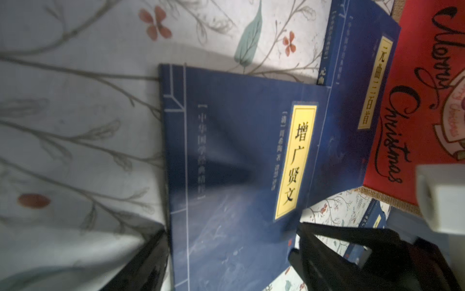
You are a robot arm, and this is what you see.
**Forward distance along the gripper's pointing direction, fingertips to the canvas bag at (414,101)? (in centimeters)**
12.3

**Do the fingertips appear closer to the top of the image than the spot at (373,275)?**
yes

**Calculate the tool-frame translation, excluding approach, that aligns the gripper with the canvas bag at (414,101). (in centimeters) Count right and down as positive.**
(20.7, -4.7)

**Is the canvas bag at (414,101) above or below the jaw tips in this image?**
above

